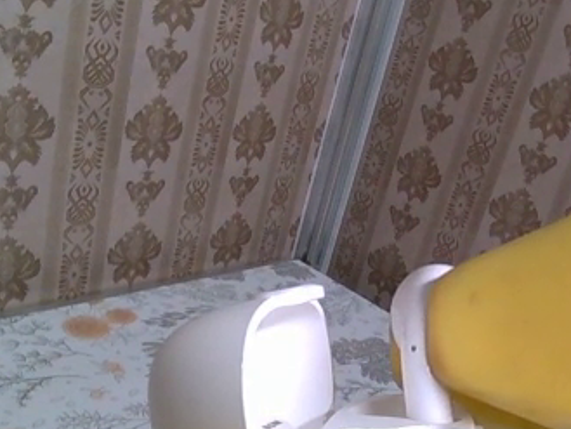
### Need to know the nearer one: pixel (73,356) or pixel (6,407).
Of pixel (73,356) and pixel (6,407), the one in front from the camera's view is pixel (6,407).

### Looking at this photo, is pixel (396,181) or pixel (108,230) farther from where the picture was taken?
Given pixel (396,181) and pixel (108,230), the farther one from the lens is pixel (396,181).

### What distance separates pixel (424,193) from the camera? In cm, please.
The depth of pixel (424,193) is 85.3 centimetres.

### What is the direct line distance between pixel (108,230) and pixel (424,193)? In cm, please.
Straight-line distance, pixel (108,230) to pixel (424,193): 38.1 centimetres.

